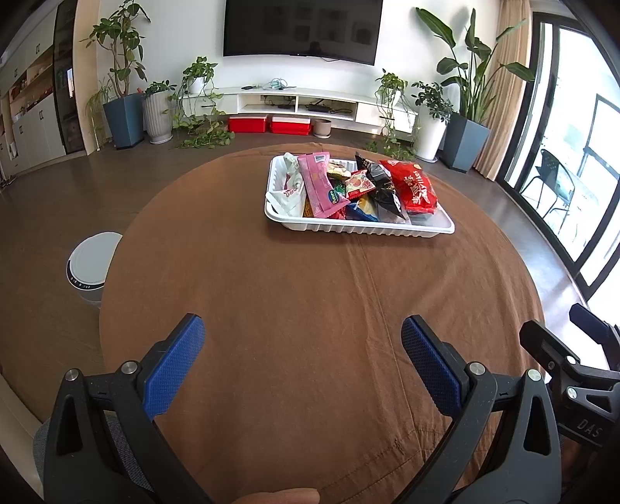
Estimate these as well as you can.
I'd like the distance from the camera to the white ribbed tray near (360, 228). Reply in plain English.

Roughly 313 millimeters from the viewpoint.

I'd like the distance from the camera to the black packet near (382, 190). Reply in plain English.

340 millimeters, roughly.

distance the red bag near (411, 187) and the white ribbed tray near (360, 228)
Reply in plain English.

They're about 121 millimeters apart.

